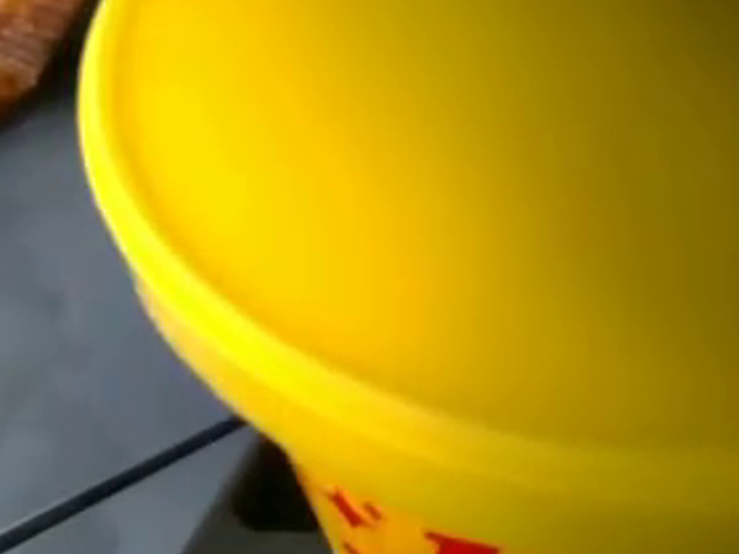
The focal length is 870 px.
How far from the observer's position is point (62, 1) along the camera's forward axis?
0.362 meters

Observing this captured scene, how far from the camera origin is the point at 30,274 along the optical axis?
13.21 inches

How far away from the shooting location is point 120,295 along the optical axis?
322mm

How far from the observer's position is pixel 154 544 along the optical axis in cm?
26.0

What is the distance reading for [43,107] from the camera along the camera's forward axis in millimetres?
394

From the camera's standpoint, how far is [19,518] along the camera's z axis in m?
0.275

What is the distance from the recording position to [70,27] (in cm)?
39.8

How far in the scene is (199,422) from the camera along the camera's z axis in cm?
28.4

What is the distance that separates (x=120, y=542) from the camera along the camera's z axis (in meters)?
0.263
